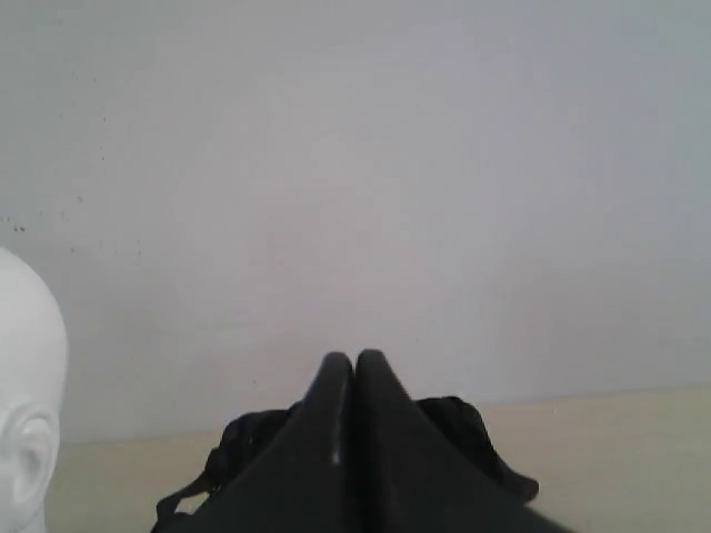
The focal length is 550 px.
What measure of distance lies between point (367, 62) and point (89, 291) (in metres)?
0.461

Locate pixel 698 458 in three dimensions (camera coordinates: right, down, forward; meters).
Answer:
(0.350, 0.217, 0.561)

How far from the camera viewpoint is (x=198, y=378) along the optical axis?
0.748m

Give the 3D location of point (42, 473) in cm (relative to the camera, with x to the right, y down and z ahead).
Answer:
(-15.7, 11.6, 27.9)

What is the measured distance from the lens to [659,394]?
696 millimetres

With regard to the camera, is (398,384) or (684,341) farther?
(684,341)

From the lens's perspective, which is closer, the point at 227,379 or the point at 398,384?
the point at 398,384

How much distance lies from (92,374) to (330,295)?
13.69 inches

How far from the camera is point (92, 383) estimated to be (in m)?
0.758

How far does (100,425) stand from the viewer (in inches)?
30.43

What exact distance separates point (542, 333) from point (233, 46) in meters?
0.520

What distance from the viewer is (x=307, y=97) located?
649 millimetres

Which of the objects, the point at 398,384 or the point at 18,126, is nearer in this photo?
the point at 398,384

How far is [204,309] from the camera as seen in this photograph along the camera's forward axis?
0.722 meters

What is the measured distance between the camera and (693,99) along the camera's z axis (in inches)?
24.69

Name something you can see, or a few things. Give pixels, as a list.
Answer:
- helmet (250, 439)

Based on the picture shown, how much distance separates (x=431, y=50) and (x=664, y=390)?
1.691 feet

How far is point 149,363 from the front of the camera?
0.746m
